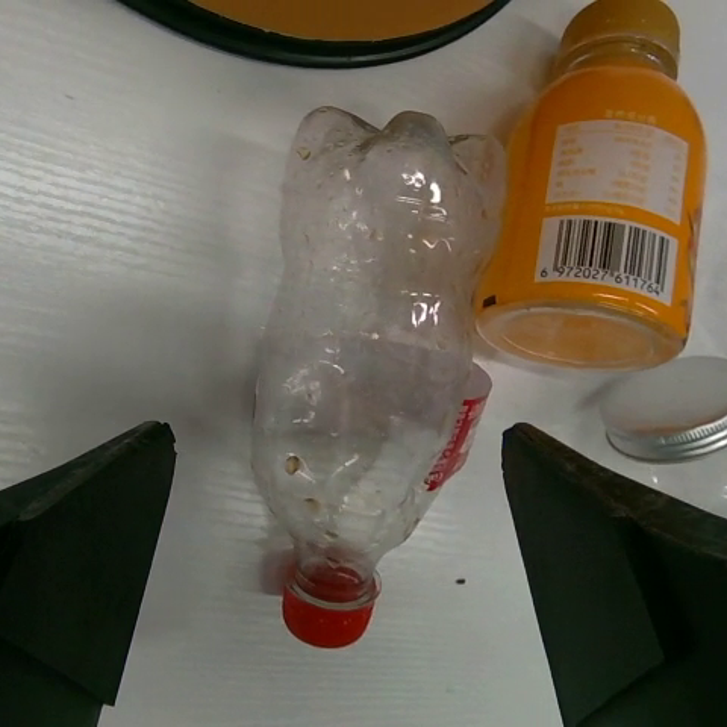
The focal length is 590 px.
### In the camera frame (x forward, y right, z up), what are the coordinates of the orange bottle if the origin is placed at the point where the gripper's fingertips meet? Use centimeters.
(1.2, 7.3, 6.3)

